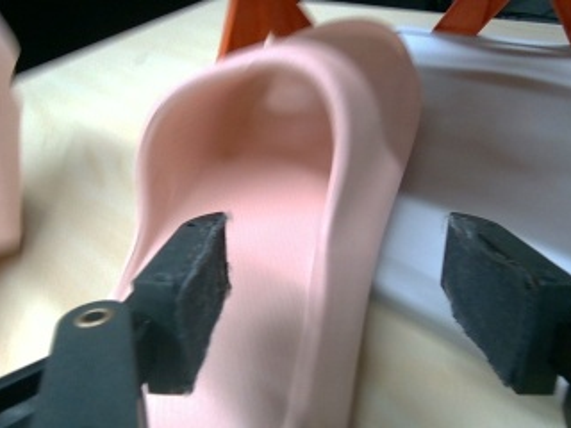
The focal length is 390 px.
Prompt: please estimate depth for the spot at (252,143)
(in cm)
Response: Roughly 19.6 cm.

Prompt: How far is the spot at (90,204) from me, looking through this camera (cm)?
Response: Approximately 24.4 cm.

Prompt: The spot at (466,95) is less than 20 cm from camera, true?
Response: No.

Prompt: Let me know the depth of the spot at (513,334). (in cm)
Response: 7.0 cm, roughly.

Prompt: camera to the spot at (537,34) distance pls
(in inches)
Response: Roughly 11.6 in.

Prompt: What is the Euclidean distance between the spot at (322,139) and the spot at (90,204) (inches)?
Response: It comes to 6.0 in.

